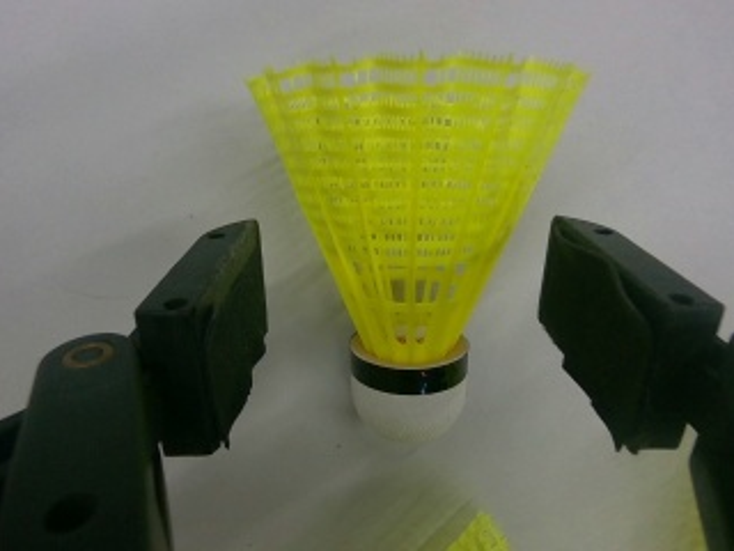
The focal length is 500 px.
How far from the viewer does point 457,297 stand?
9.3cm

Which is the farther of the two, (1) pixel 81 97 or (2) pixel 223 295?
(1) pixel 81 97

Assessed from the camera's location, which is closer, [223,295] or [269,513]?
[223,295]

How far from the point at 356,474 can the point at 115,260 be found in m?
0.08

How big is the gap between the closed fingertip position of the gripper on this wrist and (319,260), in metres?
0.03

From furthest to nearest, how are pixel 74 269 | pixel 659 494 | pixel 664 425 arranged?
1. pixel 659 494
2. pixel 74 269
3. pixel 664 425

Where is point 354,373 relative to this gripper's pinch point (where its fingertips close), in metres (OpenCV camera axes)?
(-0.008, 0.026, 0.001)

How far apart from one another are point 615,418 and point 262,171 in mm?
96

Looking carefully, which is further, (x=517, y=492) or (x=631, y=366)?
(x=517, y=492)

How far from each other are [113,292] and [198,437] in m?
0.06

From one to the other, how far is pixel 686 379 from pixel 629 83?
10.7cm

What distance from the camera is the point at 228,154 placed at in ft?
0.42

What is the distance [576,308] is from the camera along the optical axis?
9.1 cm

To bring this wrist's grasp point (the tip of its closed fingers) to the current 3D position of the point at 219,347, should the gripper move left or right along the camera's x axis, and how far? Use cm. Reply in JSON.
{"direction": "left", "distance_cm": 2.8}

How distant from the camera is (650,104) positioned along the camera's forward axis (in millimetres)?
146

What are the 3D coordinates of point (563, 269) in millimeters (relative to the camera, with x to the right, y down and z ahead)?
(38, -1, 96)

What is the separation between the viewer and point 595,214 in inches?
5.58

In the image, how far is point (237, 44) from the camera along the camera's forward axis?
0.420ft

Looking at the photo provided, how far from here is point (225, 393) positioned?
0.258 ft

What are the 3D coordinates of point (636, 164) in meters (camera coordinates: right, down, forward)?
(0.079, -0.033, 0.144)

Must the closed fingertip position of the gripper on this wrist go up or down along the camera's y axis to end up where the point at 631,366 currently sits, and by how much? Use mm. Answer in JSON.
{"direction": "down", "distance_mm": 18}

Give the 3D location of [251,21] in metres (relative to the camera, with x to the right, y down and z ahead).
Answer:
(-0.030, -0.066, 0.129)

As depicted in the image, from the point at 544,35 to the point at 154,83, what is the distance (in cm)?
10.7

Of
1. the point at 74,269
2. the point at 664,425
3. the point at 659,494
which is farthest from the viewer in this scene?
the point at 659,494

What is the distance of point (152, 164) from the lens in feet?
0.41

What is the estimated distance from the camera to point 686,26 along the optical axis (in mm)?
148

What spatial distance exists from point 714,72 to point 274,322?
0.15m
